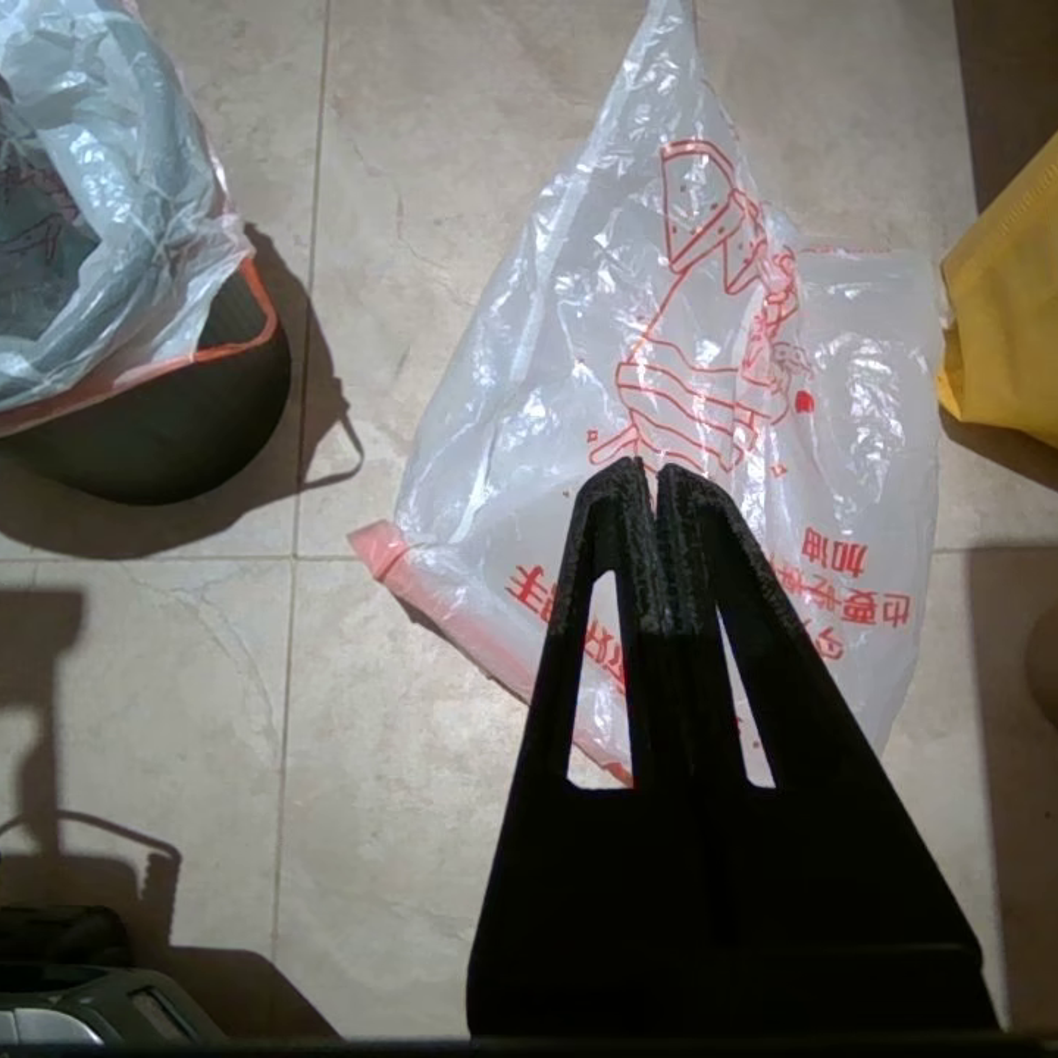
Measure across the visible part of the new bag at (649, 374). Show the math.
Real span: about 32.7 cm
Edge pixels: (488, 286), (933, 529)
Span in the image = sqrt((933 - 488)^2 + (529 - 286)^2) = 507 px
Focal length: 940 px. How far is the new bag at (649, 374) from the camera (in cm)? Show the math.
Distance from the camera = focal length * real span / span in the image = 940 * 32.7 / 507 = 60.6 cm
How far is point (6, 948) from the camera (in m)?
0.521
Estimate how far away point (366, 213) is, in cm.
72.5
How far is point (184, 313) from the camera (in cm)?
47.5
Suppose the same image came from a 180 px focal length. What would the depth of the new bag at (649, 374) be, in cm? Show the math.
Distance from the camera = focal length * real span / span in the image = 180 * 32.7 / 507 = 11.6 cm
